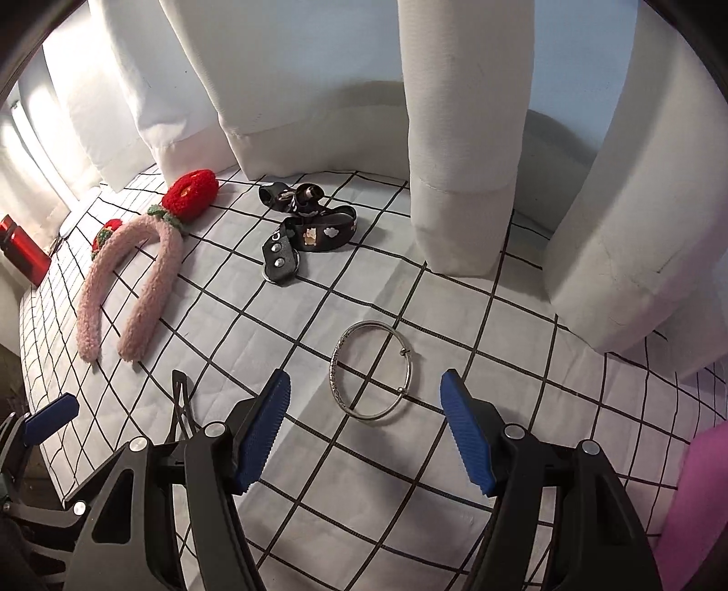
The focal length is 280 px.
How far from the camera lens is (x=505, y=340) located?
148 mm

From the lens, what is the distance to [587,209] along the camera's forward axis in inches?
3.91

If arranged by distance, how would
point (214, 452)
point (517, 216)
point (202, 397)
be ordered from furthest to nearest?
point (517, 216)
point (202, 397)
point (214, 452)

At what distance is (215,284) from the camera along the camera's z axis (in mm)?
188

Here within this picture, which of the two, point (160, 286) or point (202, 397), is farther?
point (160, 286)

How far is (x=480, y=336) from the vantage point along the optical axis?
5.93 inches

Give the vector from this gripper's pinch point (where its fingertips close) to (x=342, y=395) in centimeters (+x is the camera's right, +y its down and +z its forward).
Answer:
(-1.3, 0.9, 1.3)

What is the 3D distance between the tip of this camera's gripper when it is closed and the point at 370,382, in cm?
1.6

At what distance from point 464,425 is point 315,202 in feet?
0.532

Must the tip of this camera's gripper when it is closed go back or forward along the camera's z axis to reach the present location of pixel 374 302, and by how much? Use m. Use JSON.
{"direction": "forward", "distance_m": 0.038}

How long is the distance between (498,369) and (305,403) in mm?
106

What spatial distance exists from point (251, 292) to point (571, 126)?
0.242 m

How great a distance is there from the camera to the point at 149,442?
62 millimetres

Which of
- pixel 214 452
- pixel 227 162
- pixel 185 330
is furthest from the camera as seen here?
pixel 227 162

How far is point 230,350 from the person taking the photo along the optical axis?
0.161 m

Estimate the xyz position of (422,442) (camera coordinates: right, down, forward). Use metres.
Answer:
(0.028, 0.066, 0.128)

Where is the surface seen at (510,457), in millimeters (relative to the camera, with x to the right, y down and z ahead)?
(41, 42, 65)

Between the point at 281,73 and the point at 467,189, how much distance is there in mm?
161

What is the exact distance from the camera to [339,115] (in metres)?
0.182

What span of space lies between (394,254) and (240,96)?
171 mm

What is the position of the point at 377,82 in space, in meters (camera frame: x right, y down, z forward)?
(0.009, -0.163, 0.155)

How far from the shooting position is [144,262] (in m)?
0.216

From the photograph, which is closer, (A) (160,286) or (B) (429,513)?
(B) (429,513)

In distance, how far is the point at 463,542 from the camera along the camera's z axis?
0.098 metres

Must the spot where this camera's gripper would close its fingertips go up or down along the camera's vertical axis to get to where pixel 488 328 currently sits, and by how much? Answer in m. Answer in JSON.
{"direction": "up", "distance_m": 0.025}

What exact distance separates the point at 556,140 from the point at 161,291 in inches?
11.90

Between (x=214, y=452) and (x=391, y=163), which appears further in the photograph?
(x=391, y=163)
